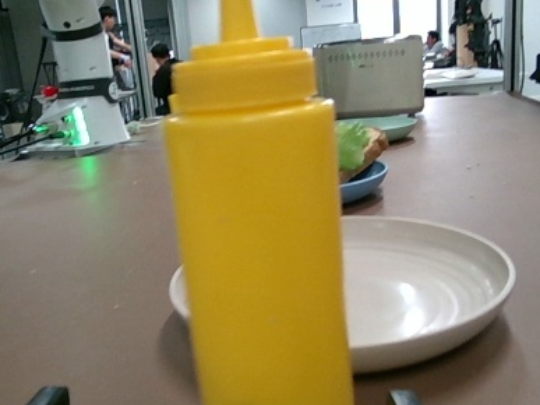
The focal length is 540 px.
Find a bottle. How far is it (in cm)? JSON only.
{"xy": [251, 143], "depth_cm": 13.0}
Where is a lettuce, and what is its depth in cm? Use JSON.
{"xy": [353, 138], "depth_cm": 61.2}
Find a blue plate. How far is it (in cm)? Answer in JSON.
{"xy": [359, 187], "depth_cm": 53.7}
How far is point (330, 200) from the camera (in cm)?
14.7
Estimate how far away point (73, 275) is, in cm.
42.6
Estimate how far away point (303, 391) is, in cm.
15.3
